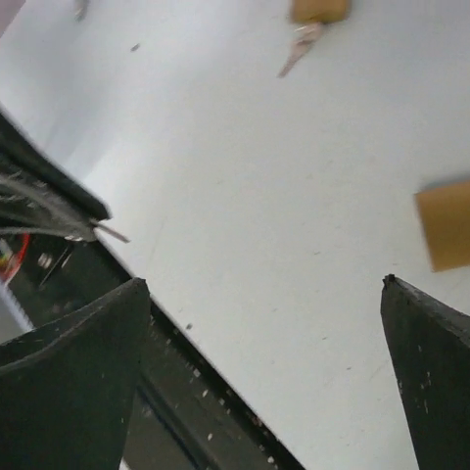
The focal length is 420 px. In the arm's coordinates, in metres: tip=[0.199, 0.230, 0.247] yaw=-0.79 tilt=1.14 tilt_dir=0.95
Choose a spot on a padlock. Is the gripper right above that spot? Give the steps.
Padlock: at (454, 214)
Spot straight below the gripper: (364, 313)
Offset right in the picture ~ 0.077 m
Offset up in the picture ~ 0.072 m
Picture right, in the arm's axes = (cos(yaw), sin(yaw)) = (cos(-0.79), sin(-0.79)) = (0.704, -0.710)
Picture up, in the arm's axes = (-sin(yaw), cos(yaw)) = (0.710, 0.704)
Move = offset right * picture right + offset up * picture up = 0.077 * (0.704, -0.710) + 0.072 * (0.710, 0.704) = (0.105, -0.004) m
New position = tip + move = (0.199, 0.230) + (0.105, -0.004) = (0.304, 0.226) m
Length of the move = sqrt(0.105**2 + (-0.004)**2) = 0.105 m
Lined up (within 0.02 m)? 0.105 >= 0.02, so no
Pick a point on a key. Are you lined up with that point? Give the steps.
Key: at (310, 31)
Spot straight below the gripper: (364, 313)
Offset right in the picture ~ -0.034 m
Offset up in the picture ~ 0.274 m
Picture right, in the arm's axes = (cos(yaw), sin(yaw)) = (cos(-0.79), sin(-0.79)) = (0.704, -0.710)
Picture up, in the arm's axes = (-sin(yaw), cos(yaw)) = (0.710, 0.704)
Move = offset right * picture right + offset up * picture up = -0.034 * (0.704, -0.710) + 0.274 * (0.710, 0.704) = (0.171, 0.217) m
New position = tip + move = (0.199, 0.230) + (0.171, 0.217) = (0.370, 0.447) m
Length of the move = sqrt(0.171**2 + 0.217**2) = 0.276 m
Lined up (within 0.02 m)? 0.276 >= 0.02, so no
